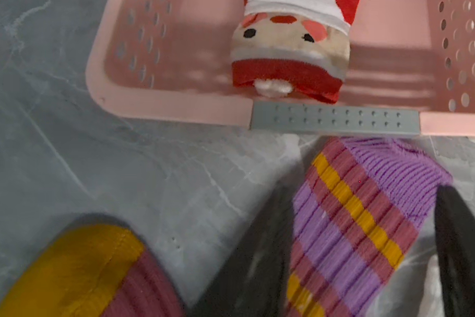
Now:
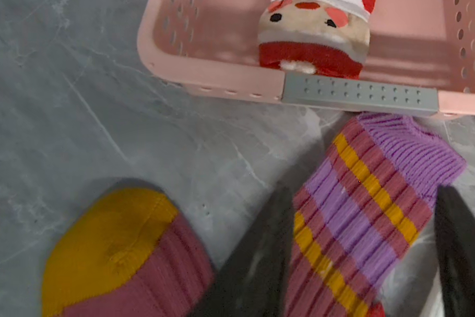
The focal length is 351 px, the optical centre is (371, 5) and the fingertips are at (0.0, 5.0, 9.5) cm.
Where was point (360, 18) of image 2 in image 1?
[339, 31]
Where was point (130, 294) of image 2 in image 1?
out of view
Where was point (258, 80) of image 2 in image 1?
[223, 110]
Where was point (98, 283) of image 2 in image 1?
out of view
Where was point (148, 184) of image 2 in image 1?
[112, 218]
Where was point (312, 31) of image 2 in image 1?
[289, 47]
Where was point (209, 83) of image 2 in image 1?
[168, 116]
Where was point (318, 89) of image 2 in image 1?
[290, 117]
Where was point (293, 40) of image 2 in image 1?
[268, 57]
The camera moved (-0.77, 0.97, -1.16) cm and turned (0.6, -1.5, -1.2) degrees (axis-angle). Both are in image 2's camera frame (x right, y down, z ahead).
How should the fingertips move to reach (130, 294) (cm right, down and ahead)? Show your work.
Match in image 1: out of view, so can't triangulate
Depth ≈ 16.7 cm
Right of the camera ≈ -11.5 cm
Down from the camera ≈ 12.9 cm
From the fingertips = (right, down, depth) - fingertips = (-11.5, 12.9, 16.7) - (0.0, 5.0, 9.5) = (-11.5, 7.9, 7.2) cm
Would closing now pinch that exact spot? no
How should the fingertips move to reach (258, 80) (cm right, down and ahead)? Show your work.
Match in image 1: (223, 110)
Lens distortion: small
Without the rotation = (223, 110) rotated by (-0.6, 1.5, 1.2) degrees = (231, 110)
Disparity in y = 110 - 80 = 30 px
Pixels from centre = 110 - 5 = 105 px
Depth = (focal length × move down - pixels from centre × move ahead) / disparity = (351 × 0.97 - 105 × (-1.16)) / 30 = (340.47 - (-121.8)) / 30 = 462.27 / 30 = 15.4 cm
Right of the camera ≈ -4.9 cm
Down from the camera ≈ 3.1 cm
From the fingertips = (right, down, depth) - fingertips = (-4.9, 3.1, 15.4) - (0.0, 5.0, 9.5) = (-4.9, -1.9, 5.9) cm
Would closing now pinch that exact spot? no
